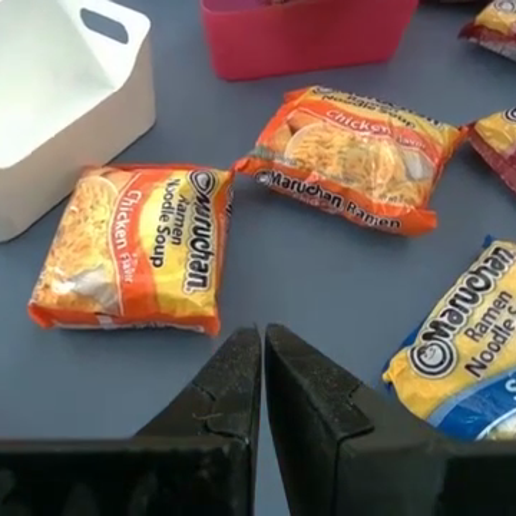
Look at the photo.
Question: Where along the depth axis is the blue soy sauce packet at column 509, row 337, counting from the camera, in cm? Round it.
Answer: 23 cm from the camera.

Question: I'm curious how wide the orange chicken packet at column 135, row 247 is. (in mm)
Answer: 106 mm wide.

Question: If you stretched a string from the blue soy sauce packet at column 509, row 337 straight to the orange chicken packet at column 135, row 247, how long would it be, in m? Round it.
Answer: 0.21 m or so.

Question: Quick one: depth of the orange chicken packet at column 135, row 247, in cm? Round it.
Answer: 27 cm or so.

